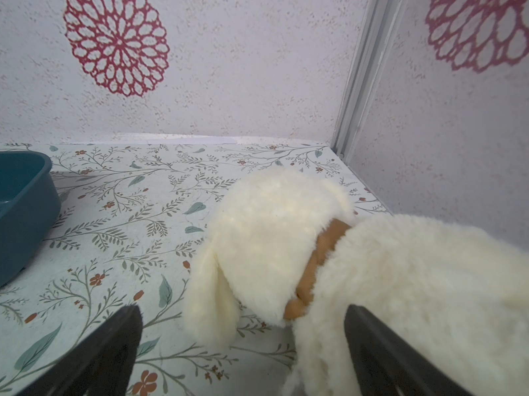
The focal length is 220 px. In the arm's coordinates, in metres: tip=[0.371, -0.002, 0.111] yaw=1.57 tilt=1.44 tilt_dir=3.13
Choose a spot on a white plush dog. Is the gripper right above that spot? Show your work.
White plush dog: at (426, 274)
Spot straight below the gripper: below the picture
Offset right in the picture ~ 0.090 m
Offset up in the picture ~ 0.019 m
Picture right, in the arm's axes = (cos(yaw), sin(yaw)) = (cos(1.57), sin(1.57)) = (0.001, 1.000)
Picture up, in the arm's axes = (-sin(yaw), cos(yaw)) = (-1.000, 0.001)
Move = offset right * picture right + offset up * picture up = 0.090 * (0.001, 1.000) + 0.019 * (-1.000, 0.001) = (-0.019, 0.090) m
Target = tip + move = (0.371, -0.002) + (-0.019, 0.090) = (0.352, 0.088) m
Distance to move = sqrt((-0.019)**2 + 0.090**2) = 0.092 m
Lined up (within 0.02 m)? 0.092 >= 0.02, so no
